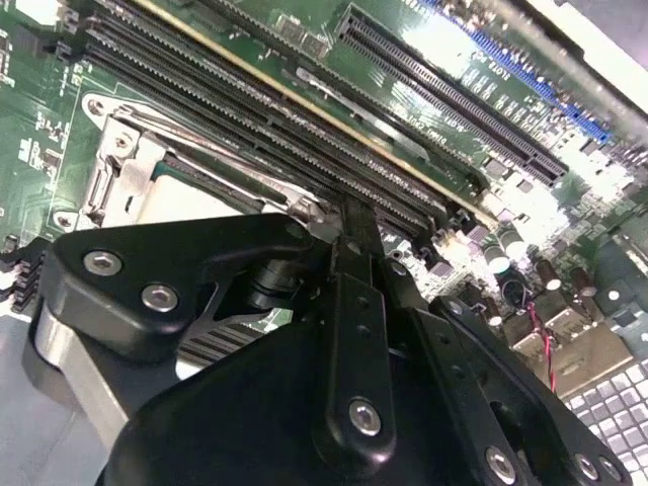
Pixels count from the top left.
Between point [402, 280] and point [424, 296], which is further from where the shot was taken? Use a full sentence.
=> Given point [424, 296] and point [402, 280], the farther one from the lens is point [424, 296].
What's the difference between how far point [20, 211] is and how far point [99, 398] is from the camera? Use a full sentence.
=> Seen from the camera, point [20, 211] lies further off than point [99, 398] by about 10.3 cm.
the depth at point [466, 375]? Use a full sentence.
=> The estimated depth of point [466, 375] from the camera is 8.3 cm.
